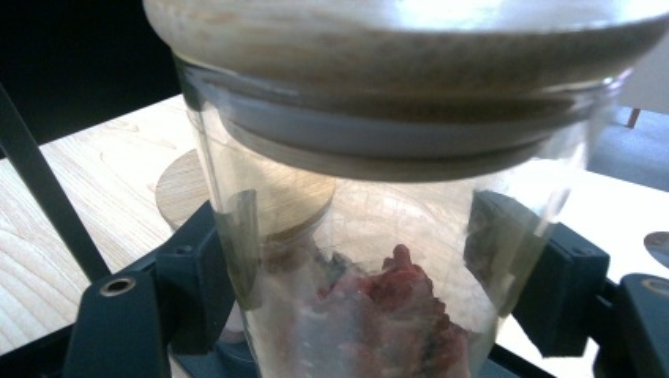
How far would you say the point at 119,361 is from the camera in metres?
0.048

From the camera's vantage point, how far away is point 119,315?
55mm

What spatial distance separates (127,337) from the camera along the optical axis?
5.1 cm

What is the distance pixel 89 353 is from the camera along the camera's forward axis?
0.160 ft

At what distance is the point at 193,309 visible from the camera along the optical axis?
0.225 ft

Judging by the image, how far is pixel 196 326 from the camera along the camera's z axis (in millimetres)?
70

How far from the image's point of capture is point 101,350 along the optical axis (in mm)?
49
